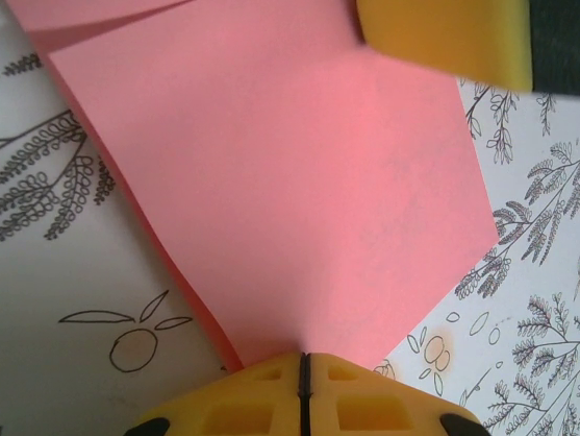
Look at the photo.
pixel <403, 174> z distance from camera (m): 0.108
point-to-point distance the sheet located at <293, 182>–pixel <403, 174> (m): 0.035
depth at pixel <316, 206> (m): 0.093
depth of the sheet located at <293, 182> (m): 0.089
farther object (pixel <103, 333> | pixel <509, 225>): pixel <509, 225>
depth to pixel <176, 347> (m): 0.079
